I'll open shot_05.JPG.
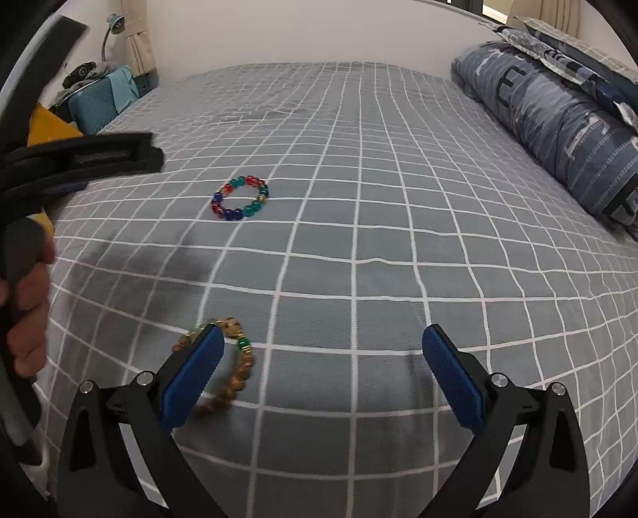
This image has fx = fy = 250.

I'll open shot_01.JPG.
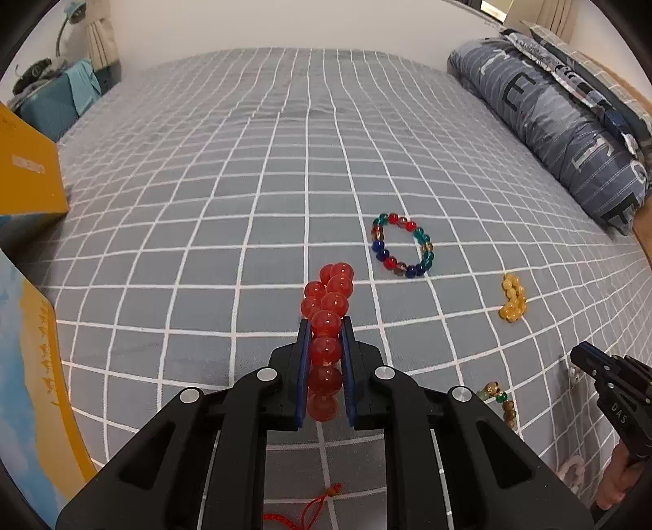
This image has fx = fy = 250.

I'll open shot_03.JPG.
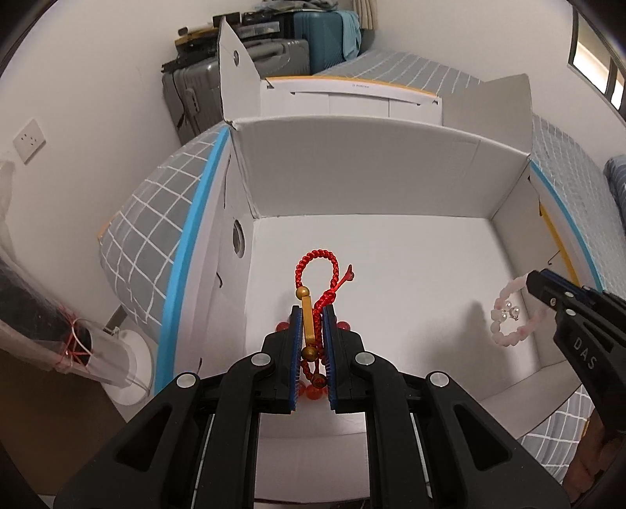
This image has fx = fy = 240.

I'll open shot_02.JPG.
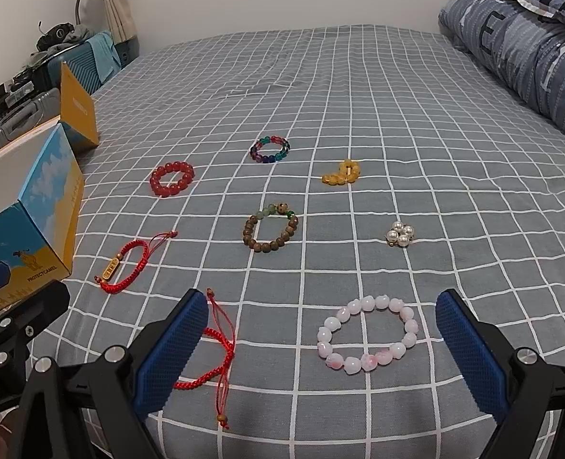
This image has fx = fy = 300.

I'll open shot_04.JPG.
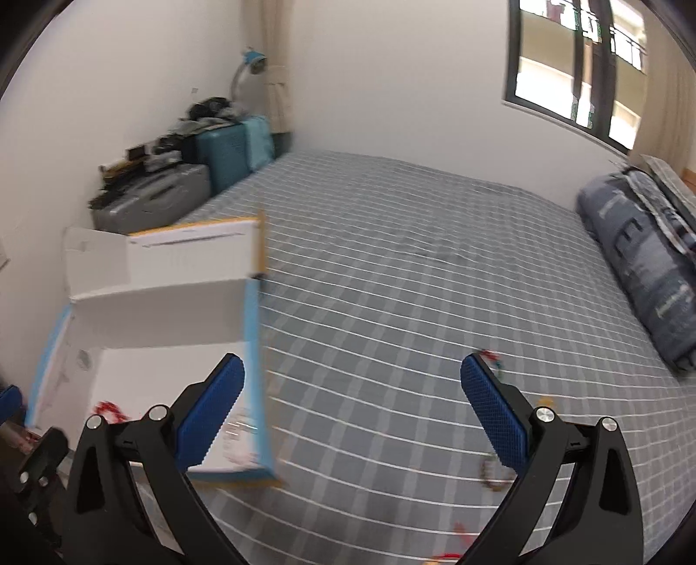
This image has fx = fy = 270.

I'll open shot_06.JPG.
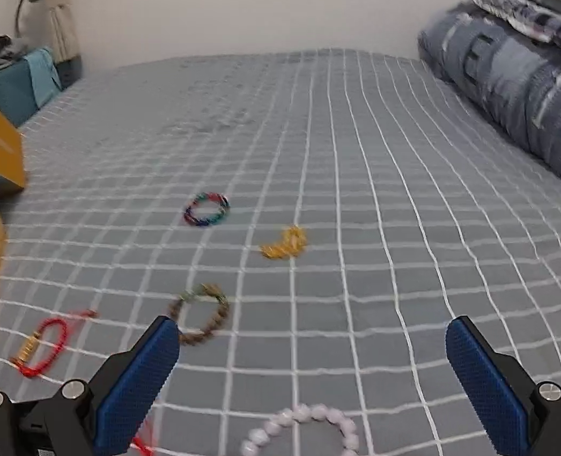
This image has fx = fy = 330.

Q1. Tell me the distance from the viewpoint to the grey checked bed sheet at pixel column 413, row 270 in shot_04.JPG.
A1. Approx. 588 millimeters

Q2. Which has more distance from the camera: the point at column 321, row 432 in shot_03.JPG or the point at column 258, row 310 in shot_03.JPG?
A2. The point at column 258, row 310 in shot_03.JPG

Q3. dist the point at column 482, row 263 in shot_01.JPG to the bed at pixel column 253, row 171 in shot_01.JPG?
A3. Approx. 265 millimeters

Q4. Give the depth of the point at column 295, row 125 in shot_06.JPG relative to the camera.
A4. Approx. 688 millimeters

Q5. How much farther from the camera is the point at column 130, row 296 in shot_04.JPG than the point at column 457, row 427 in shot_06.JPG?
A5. 100 millimeters

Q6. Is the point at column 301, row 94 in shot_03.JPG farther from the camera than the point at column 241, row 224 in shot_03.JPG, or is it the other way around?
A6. The point at column 301, row 94 in shot_03.JPG

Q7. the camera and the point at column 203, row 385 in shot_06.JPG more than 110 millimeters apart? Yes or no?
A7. Yes

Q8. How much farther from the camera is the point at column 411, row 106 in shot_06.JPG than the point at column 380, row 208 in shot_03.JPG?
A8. 525 millimeters

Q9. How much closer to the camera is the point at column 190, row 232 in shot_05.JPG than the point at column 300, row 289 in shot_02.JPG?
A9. 50 millimeters

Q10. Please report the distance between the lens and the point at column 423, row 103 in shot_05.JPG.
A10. Approx. 582 millimeters

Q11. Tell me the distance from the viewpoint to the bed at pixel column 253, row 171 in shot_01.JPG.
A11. Approx. 266 millimeters

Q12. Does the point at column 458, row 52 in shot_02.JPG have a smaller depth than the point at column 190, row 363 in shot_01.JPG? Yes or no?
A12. No

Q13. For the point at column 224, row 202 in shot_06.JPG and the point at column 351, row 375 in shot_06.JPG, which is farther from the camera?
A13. The point at column 224, row 202 in shot_06.JPG

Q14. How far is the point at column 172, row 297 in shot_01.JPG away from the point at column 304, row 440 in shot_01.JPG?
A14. Approx. 135 millimeters

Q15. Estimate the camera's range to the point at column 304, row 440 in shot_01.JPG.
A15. Approx. 119 millimeters

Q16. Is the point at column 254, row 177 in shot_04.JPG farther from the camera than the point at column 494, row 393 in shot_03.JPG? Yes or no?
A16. Yes

